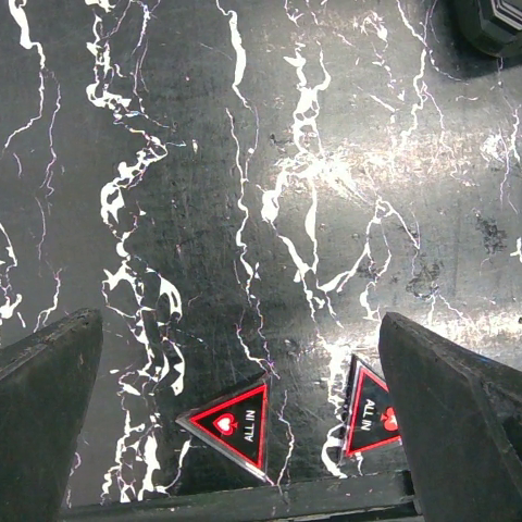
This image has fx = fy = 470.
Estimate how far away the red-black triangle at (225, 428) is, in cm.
31.3
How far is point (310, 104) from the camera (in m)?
0.30
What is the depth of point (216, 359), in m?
0.31
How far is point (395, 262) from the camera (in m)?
0.30
